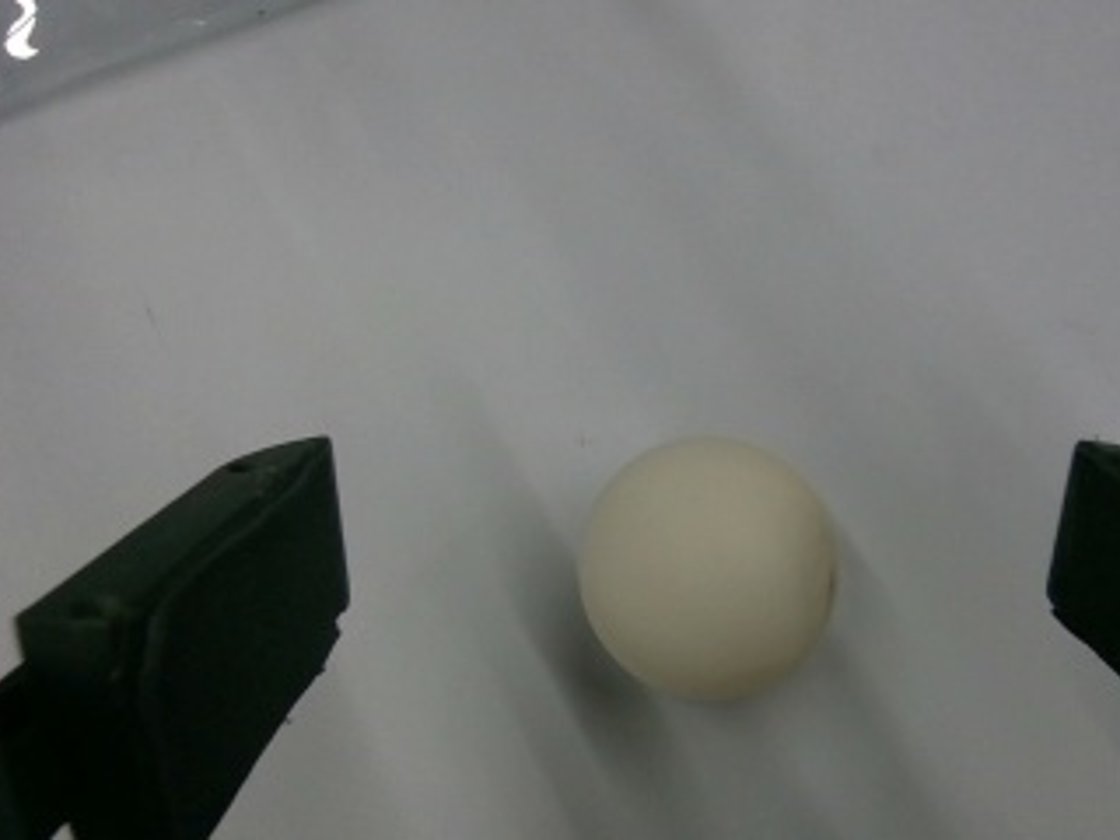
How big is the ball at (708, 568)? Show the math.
Actual span ~ 3.9 cm
Opposite edges: (708, 439), (708, 701)
Span in the image = 701 - 439 = 262 px
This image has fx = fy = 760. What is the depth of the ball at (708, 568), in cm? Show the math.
Distance from the camera = focal length * actual span / span in the image = 760 * 3.9 / 262 = 11.3 cm
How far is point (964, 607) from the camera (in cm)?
13.8
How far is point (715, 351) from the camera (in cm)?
15.4
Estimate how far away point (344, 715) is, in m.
0.128
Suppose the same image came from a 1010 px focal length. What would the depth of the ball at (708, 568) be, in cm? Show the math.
Distance from the camera = focal length * actual span / span in the image = 1010 * 3.9 / 262 = 15.0 cm
